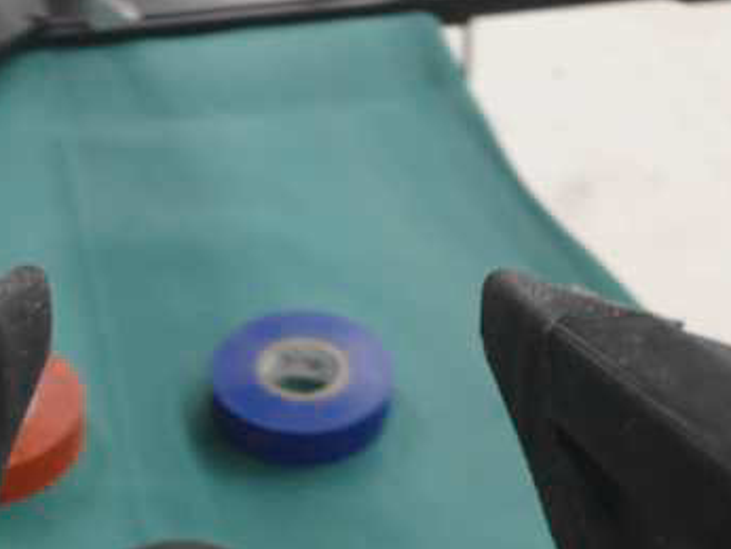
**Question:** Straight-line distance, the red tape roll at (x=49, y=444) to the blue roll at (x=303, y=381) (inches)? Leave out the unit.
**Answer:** 5

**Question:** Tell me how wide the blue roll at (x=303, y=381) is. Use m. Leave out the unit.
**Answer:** 0.07

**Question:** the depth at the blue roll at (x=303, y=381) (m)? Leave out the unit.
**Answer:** 0.57

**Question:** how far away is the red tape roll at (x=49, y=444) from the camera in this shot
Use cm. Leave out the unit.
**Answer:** 51

